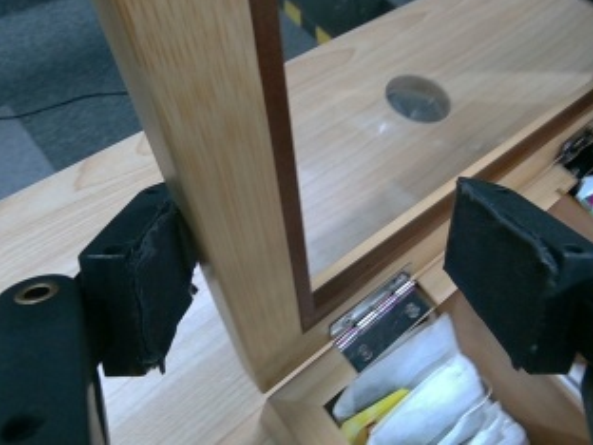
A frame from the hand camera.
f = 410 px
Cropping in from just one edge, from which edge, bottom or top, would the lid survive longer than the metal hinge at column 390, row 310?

Bottom

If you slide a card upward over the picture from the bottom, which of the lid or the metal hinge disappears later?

The lid

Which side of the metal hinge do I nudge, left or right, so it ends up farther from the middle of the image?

Left

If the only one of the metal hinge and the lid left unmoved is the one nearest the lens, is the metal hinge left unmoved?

Yes

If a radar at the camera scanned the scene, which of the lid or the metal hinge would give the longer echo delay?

The lid

